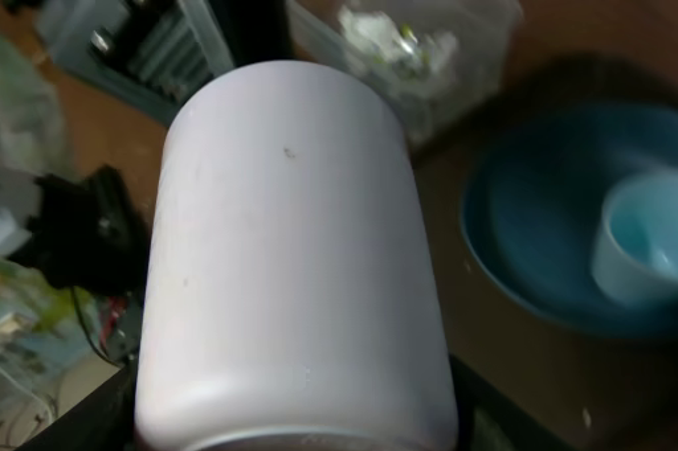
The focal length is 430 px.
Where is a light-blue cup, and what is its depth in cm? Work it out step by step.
Location: (652, 245)
Endpoints: (650, 173), (650, 308)
Apparent size = 308 - 173 = 135 px
Physical size ≈ 9.6 cm
Distance = focal length * physical size / apparent size = 430 * 9.6 / 135 = 30.6 cm
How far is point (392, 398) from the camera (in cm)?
6.4
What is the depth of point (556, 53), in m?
0.46
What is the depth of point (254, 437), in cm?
6.3
